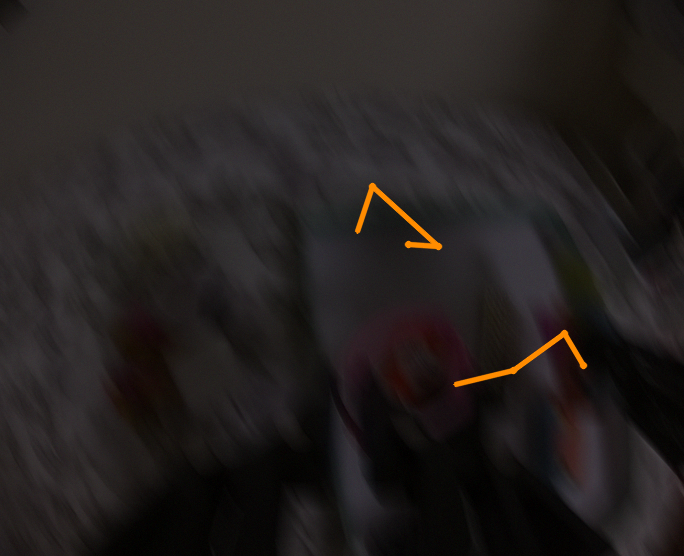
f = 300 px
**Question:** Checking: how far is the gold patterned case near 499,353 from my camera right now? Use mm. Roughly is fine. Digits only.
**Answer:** 168

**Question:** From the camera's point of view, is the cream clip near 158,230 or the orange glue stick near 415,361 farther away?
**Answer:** cream clip

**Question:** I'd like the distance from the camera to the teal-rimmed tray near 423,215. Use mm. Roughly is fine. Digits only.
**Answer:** 211

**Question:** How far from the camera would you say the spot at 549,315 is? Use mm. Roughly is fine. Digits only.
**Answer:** 191

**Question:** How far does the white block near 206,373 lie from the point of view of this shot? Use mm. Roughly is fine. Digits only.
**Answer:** 148

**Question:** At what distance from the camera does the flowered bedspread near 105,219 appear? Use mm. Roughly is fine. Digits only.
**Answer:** 229

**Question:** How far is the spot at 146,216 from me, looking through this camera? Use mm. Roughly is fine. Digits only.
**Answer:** 201

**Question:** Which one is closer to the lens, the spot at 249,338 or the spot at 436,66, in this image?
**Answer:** spot at 249,338

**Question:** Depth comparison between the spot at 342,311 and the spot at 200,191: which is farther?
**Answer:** spot at 200,191

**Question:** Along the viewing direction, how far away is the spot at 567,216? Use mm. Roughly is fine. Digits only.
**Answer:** 259

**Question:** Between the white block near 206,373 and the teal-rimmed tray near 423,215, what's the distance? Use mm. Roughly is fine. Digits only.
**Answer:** 180

